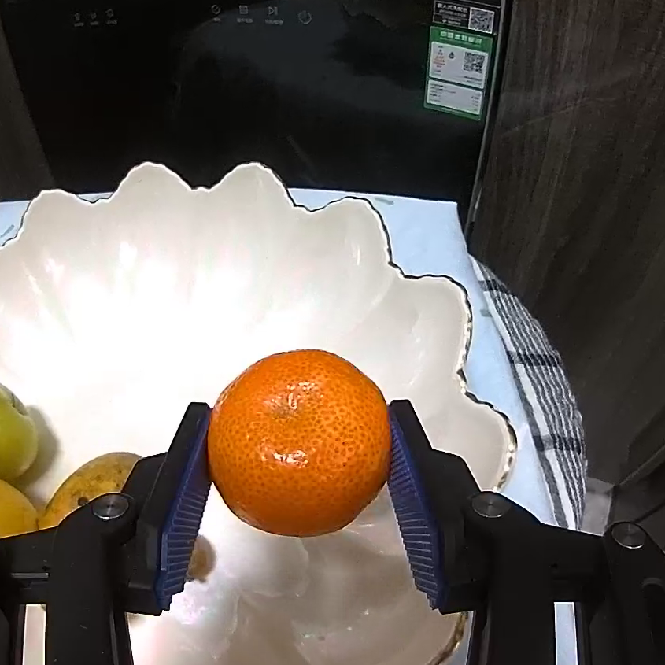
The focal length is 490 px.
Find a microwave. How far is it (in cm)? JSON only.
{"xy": [315, 26], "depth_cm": 33.1}
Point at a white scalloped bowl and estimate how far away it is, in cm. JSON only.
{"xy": [127, 307], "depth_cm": 25.2}
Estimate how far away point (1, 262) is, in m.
0.23
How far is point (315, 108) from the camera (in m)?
0.39
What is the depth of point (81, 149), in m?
0.58
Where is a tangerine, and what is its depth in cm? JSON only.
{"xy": [297, 431], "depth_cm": 9.7}
